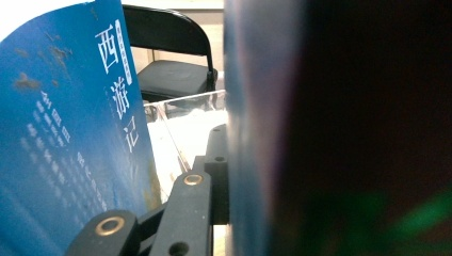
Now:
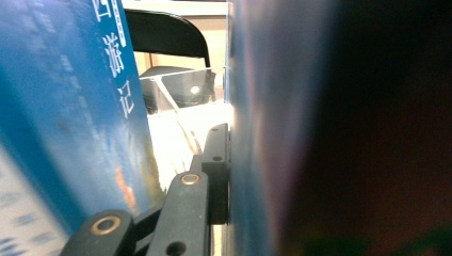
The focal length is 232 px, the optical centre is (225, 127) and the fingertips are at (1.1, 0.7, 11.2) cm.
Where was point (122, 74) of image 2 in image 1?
[127, 112]
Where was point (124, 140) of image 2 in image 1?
[128, 173]
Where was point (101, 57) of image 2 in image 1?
[109, 107]
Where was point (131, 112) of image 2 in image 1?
[136, 144]
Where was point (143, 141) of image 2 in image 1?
[146, 166]
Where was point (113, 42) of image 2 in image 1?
[120, 85]
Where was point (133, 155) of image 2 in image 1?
[137, 183]
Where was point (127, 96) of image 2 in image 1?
[132, 131]
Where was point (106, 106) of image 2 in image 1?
[112, 151]
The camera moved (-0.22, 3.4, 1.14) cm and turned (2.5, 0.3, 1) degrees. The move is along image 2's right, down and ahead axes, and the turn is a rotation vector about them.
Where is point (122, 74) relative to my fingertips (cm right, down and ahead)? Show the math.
Same point in image 1: (127, 112)
Lens distortion: small
With the camera's turn undone = (127, 112) rotated by (-2.5, -0.3, -1) degrees = (126, 124)
Shift in y = 124 - 74 = 50 px
Pixels from centre = 124 - 127 = -3 px
Depth = (focal length * move down - pixels from centre * move ahead) / shift = (232 * 3.4 - (-3) * 1.14) / 50 = (788.8 - (-3.42)) / 50 = 792.22 / 50 = 15.8 cm
Right of the camera = (x - centre x) * depth / focal length = (122 - 225) * 15.8 / 232 = -7.0 cm
Down from the camera = (y - centre y) * depth / focal length = (74 - 127) * 15.8 / 232 = -3.6 cm
Offset = (right, down, depth) - fingertips = (-7.0, -3.6, 15.8) - (1.1, 0.7, 11.2) = (-8.1, -4.3, 4.6) cm
Would closing now pinch that exact spot? no
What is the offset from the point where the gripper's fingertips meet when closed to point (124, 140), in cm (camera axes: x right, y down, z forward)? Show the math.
Same point in image 1: (128, 173)
Lens distortion: small
With the camera's turn undone = (128, 173) rotated by (-2.5, -0.3, -1) degrees = (127, 185)
Shift in y = 185 - 140 = 45 px
Pixels from centre = 185 - 127 = 58 px
Depth = (focal length * move down - pixels from centre * move ahead) / shift = (232 * 3.4 - 58 * 1.14) / 45 = (788.8 - 66.12) / 45 = 722.68 / 45 = 16.1 cm
Right of the camera = (x - centre x) * depth / focal length = (124 - 225) * 16.1 / 232 = -7.0 cm
Down from the camera = (y - centre y) * depth / focal length = (140 - 127) * 16.1 / 232 = 0.9 cm
Offset = (right, down, depth) - fingertips = (-7.0, 0.9, 16.1) - (1.1, 0.7, 11.2) = (-8.1, 0.2, 4.9) cm
Would closing now pinch that exact spot? no
